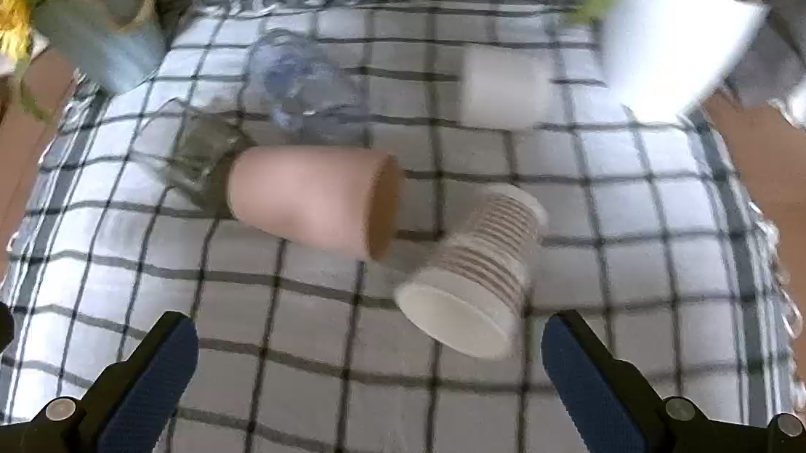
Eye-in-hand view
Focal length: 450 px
Which direction, left or right as seen in the image, should the white cup @ column 506, row 88 be nudged to get it farther from the pale blue vase?
=> right
Trading the positions of the pale blue vase and the white cup @ column 506, row 88, which of them, the white cup @ column 506, row 88 or the pale blue vase, moves to the left?
=> the white cup
Swinging the camera to the left, is the white pot @ column 671, row 36 lost from view later or earlier than the middle of the current shot?
=> earlier
Stretching a string straight from the camera to each, which of the houndstooth paper cup @ column 465, row 298 or the pale blue vase needs less string?
=> the houndstooth paper cup
Which of the pale blue vase or the houndstooth paper cup @ column 465, row 298 survives longer if the picture is cropped downward from its top?
=> the houndstooth paper cup
